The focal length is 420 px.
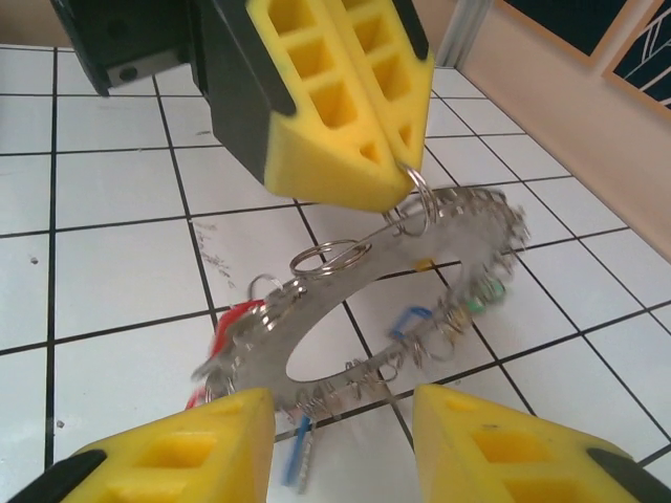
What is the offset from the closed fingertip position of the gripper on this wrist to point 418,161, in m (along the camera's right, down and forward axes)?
(0.020, -0.059, 0.015)

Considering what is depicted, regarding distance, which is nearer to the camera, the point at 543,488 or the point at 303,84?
the point at 543,488

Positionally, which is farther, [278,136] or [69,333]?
[69,333]

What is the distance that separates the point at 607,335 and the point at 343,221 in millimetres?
261

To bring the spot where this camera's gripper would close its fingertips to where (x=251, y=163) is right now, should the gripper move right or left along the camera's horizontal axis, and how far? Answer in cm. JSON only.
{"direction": "left", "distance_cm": 2.7}

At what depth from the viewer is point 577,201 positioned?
1.692 ft

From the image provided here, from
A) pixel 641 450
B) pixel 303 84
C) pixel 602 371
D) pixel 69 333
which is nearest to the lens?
pixel 303 84

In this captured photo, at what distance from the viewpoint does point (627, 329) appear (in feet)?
1.251

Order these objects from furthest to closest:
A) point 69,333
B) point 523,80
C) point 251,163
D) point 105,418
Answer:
1. point 523,80
2. point 69,333
3. point 105,418
4. point 251,163

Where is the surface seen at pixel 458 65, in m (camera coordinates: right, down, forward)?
(0.230, -0.354, 0.766)

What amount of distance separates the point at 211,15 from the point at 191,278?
24.5 centimetres

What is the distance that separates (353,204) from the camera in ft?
0.381

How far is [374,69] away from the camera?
0.106m

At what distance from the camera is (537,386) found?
12.50 inches

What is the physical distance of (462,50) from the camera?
29.49 inches

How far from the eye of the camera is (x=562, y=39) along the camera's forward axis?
1.942 feet

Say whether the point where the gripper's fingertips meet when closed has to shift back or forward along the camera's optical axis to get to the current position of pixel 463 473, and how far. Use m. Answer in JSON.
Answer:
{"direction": "back", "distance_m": 0.033}

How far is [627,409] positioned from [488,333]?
0.118m

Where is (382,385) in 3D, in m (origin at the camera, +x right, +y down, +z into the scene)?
(0.033, 0.090, 0.289)

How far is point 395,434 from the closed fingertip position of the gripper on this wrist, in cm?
19.6

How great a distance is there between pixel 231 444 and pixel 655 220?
0.619 metres

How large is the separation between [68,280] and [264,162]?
0.248m

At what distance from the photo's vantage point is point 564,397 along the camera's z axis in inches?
12.43

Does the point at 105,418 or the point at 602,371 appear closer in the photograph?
the point at 105,418

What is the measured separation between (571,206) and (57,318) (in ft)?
1.759

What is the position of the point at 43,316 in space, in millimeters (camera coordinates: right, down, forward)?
(-190, 40, 267)

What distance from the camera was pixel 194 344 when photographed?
27.8 centimetres
